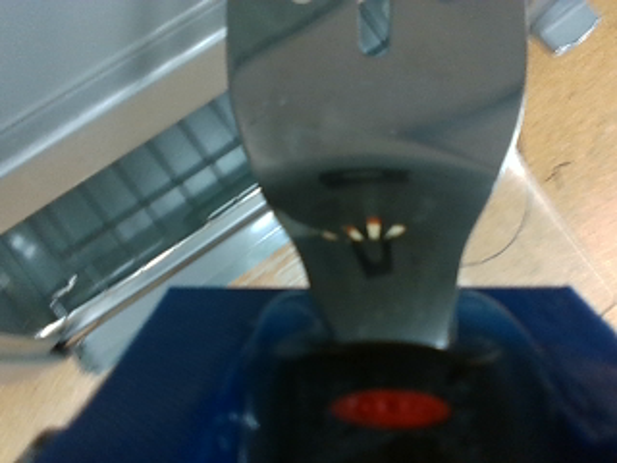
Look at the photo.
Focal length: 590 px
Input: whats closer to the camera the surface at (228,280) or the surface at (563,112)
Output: The surface at (228,280)
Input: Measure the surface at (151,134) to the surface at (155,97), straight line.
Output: About 0.5 inches
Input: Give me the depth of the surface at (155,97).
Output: About 6.7 inches
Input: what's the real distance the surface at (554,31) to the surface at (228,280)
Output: About 9.0 inches
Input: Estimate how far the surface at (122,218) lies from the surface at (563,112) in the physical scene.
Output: About 13.2 inches
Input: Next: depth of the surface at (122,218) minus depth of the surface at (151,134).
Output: About 3.8 inches
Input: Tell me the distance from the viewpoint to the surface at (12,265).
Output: About 10.4 inches
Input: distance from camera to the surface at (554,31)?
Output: About 12.9 inches
